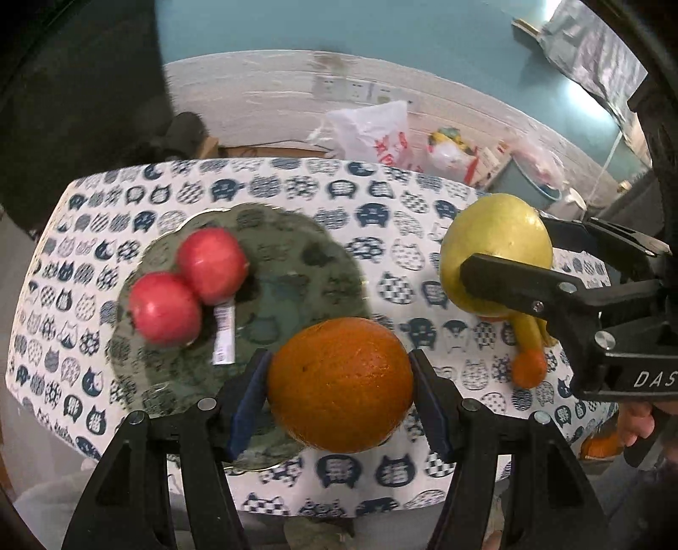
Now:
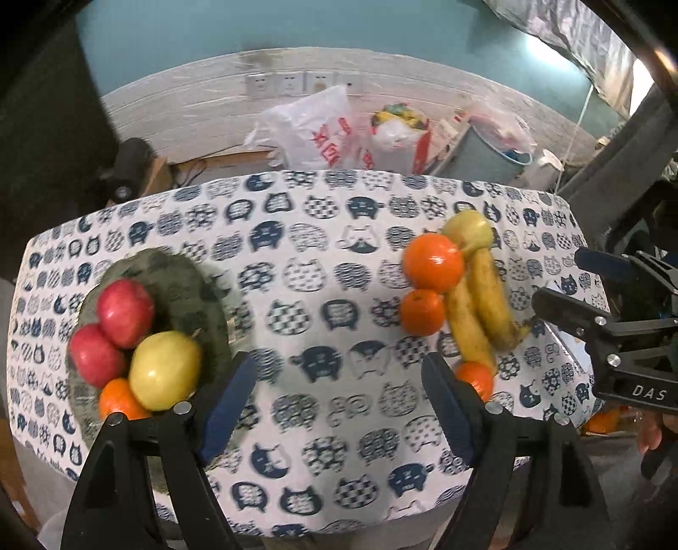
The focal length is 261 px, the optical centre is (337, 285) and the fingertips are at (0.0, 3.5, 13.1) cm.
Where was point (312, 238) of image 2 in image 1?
[412, 226]
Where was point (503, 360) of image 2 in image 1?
[546, 355]
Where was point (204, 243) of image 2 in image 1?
[304, 212]
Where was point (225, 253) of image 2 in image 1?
[329, 224]
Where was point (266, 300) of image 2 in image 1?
[377, 270]
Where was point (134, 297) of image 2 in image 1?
[233, 248]
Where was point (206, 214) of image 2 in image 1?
[307, 185]
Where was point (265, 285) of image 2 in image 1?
[376, 257]
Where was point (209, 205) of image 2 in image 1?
[310, 178]
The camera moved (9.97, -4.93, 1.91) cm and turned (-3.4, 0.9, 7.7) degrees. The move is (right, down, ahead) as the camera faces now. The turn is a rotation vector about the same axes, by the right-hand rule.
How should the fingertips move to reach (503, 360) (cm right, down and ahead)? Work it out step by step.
Same point in image 1: (546, 355)
Lens distortion: noticeable, but triangulation still works here
Corrected for the turn = (546, 355) rotated by (3.4, -0.9, -7.7) degrees = (543, 310)
Disparity in y = 310 − 360 = -50 px
Pixels from centre = 310 − 285 = 25 px
Depth = (focal length × move down − pixels from centre × move ahead) ÷ disparity = (261 × (-4.93) − 25 × 1.91) ÷ (-50) = (-1286.73 − 47.75) ÷ (-50) = -1334.48 ÷ (-50) = 26.7 cm
Right of the camera ≈ 20.7 cm
Down from the camera ≈ 9.4 cm
From the fingertips = (right, down, depth) − fingertips = (20.7, 9.4, 26.7) − (0.0, 3.5, 13.1) = (20.7, 5.9, 13.6) cm
If I closed now, would that point be between the fingertips? no
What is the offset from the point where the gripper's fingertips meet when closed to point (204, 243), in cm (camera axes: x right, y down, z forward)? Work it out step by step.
Same point in image 1: (304, 212)
Lens distortion: too large to triangulate
Depth ≈ 27.6 cm
Right of the camera ≈ -15.7 cm
Down from the camera ≈ -4.9 cm
From the fingertips = (right, down, depth) − fingertips = (-15.7, -4.9, 27.6) − (0.0, 3.5, 13.1) = (-15.7, -8.4, 14.5) cm
If I closed now, would that point be between the fingertips? no
